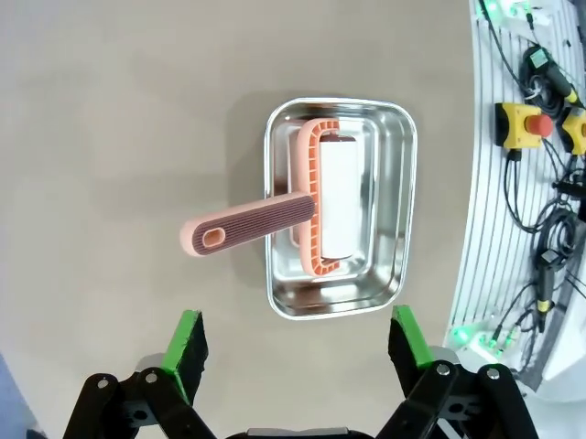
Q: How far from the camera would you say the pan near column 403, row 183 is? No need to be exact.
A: 281 mm from the camera.
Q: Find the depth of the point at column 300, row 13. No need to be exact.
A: 264 mm from the camera.
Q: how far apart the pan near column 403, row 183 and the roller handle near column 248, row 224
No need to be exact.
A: Roughly 147 mm in a straight line.
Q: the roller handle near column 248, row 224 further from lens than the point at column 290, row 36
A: nope
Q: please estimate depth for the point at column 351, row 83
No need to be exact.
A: It's roughly 292 mm from the lens.
